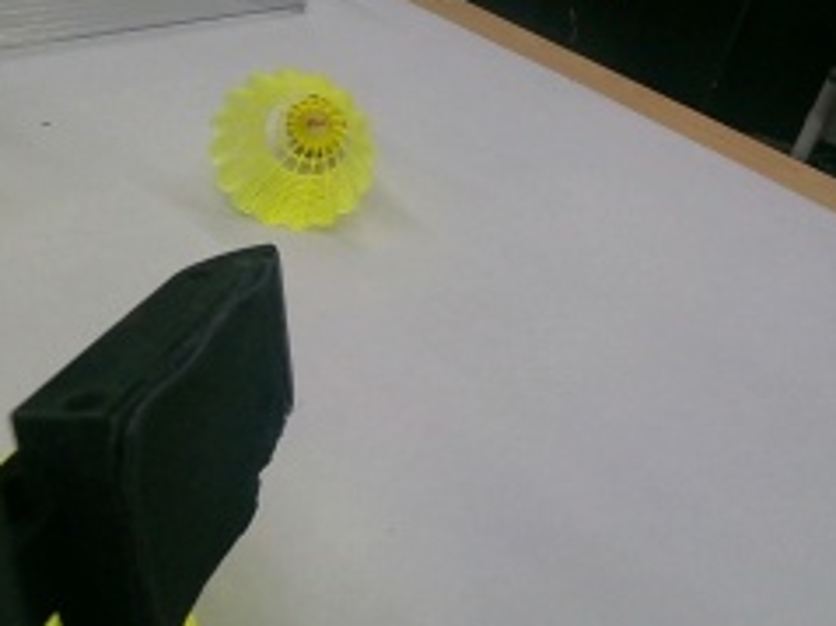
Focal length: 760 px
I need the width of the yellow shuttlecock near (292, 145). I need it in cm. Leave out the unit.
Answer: 6.2
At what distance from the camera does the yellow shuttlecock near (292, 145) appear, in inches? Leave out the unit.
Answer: 11.9
